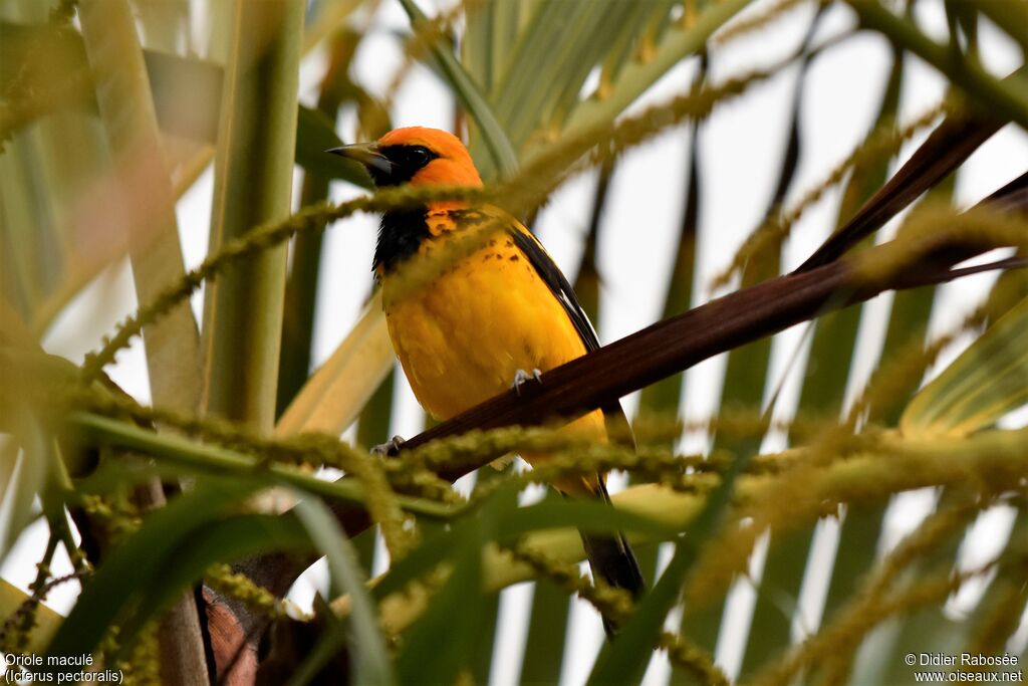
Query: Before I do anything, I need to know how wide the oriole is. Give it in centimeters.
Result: Close to 6.7cm.
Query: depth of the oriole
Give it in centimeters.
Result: I'd estimate 72.7cm.
